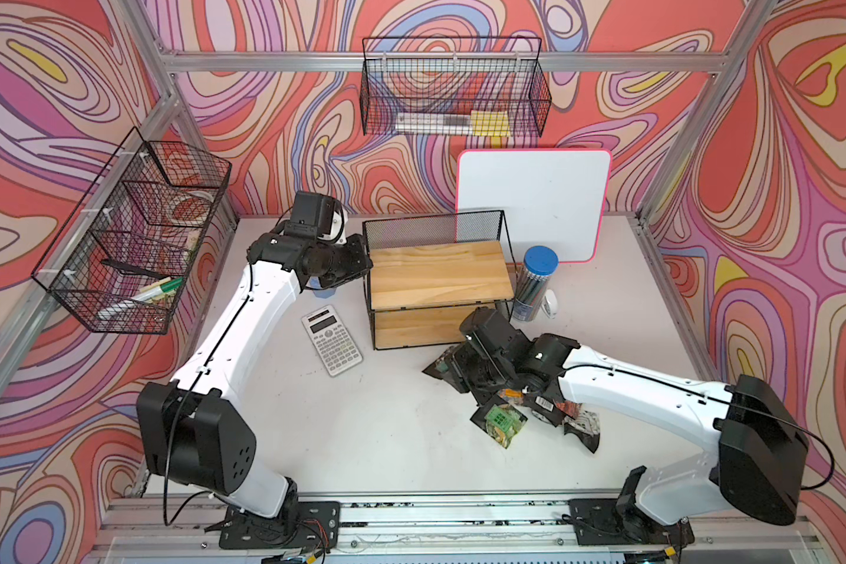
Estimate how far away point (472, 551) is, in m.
0.732
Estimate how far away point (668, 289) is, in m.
1.114
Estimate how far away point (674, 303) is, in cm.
107.6
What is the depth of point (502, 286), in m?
0.868
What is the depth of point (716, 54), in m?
0.913
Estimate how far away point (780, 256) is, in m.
0.790
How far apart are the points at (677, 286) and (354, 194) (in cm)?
89.4
